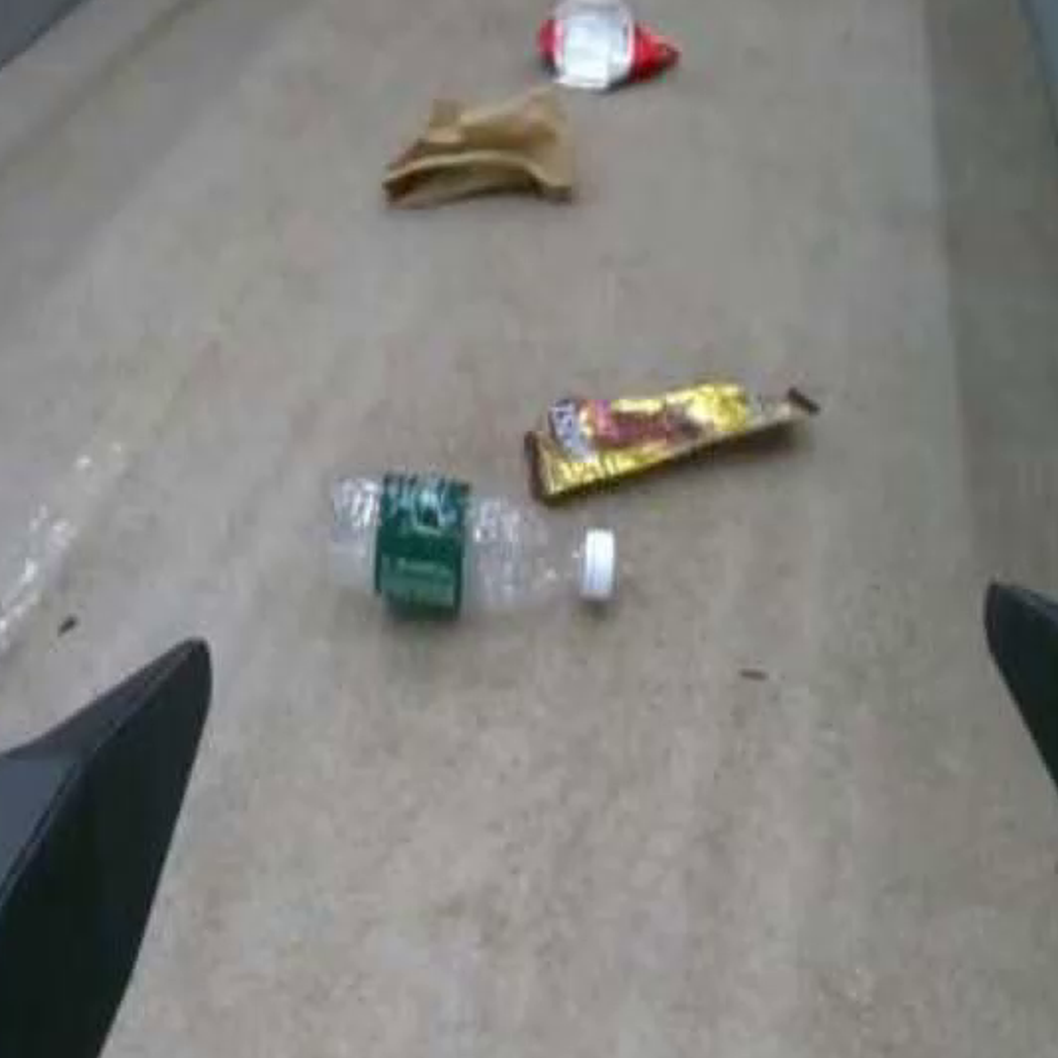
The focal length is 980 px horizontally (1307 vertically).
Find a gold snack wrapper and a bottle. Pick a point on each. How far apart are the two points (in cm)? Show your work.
Gold snack wrapper: at (594, 440), depth ≈ 69.0 cm
Bottle: at (422, 544), depth ≈ 57.3 cm
Offset in the image plane ≈ 12.2 cm
Depth offset = 69.0 - 57.3 = 11.7 cm
Total distance = √(offset in the image plane² + depth offset²) = √(12.2² + 11.7²) = 16.9 cm
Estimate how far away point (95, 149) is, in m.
1.045
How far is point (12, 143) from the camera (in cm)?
106.7
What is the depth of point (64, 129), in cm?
108.3
